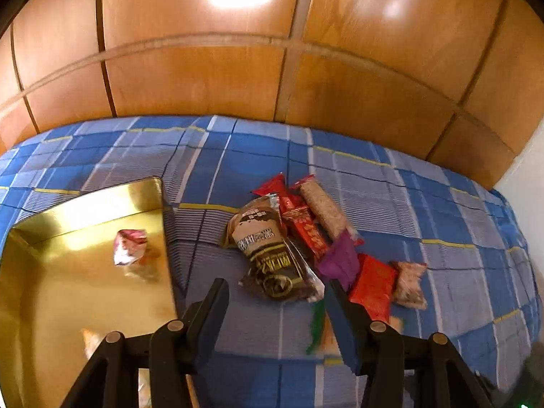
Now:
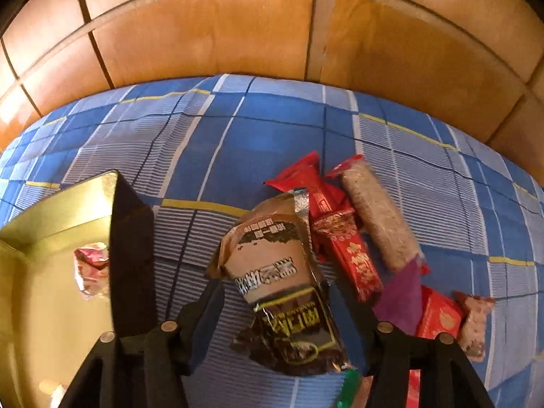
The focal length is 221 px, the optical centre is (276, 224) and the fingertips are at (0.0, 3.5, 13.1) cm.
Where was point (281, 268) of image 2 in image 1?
[265, 233]
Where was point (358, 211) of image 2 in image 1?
[310, 208]
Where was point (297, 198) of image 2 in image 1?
[272, 199]
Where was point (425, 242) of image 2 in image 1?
[362, 228]
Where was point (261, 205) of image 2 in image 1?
[250, 203]
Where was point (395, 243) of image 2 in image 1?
[335, 224]
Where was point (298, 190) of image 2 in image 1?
[272, 194]
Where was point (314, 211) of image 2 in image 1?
[282, 207]
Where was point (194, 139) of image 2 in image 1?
[198, 164]
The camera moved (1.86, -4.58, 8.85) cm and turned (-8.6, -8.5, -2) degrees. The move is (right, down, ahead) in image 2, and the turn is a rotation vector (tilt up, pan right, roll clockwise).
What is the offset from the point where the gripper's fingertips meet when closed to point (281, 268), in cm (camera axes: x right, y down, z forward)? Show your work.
Same point in image 1: (265, 233)
Lens distortion: small
Without the rotation = (265, 233) rotated by (8.6, 8.5, 2) degrees = (298, 200)
Disparity in y = 200 − 268 = -68 px
Pixels from centre = 200 − 224 = -24 px
Depth = (focal length × move down − pixels from centre × move ahead) ÷ disparity = (221 × (-4.58) − (-24) × 8.85) ÷ (-68) = (-1012.18 − (-212.4)) ÷ (-68) = -799.78 ÷ (-68) = 11.8 cm
Right of the camera = (x − centre x) × depth ÷ focal length = (281 − 276) × 11.8 ÷ 221 = 0.3 cm
Down from the camera = (y − centre y) × depth ÷ focal length = (268 − 224) × 11.8 ÷ 221 = 2.3 cm
From the fingertips = (right, down, depth) − fingertips = (0.3, 2.3, 11.8) − (0.0, 3.5, 13.1) = (0.3, -1.2, -1.3) cm
Is that point where the fingertips would close? maybe
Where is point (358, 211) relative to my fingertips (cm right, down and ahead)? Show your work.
Same point in image 1: (310, 208)
Lens distortion: small
Without the rotation = (310, 208) rotated by (8.6, 8.5, 2) degrees = (347, 175)
Disparity in y = 175 − 211 = -36 px
Pixels from centre = 175 − 224 = -49 px
Depth = (focal length × move down − pixels from centre × move ahead) ÷ disparity = (221 × (-4.58) − (-49) × 8.85) ÷ (-36) = (-1012.18 − (-433.65)) ÷ (-36) = -578.53 ÷ (-36) = 16.1 cm
Right of the camera ≈ 6.3 cm
Down from the camera ≈ -1.0 cm
From the fingertips = (right, down, depth) − fingertips = (6.3, -1.0, 16.1) − (0.0, 3.5, 13.1) = (6.3, -4.5, 3.0) cm
Is that point where the fingertips would close? no
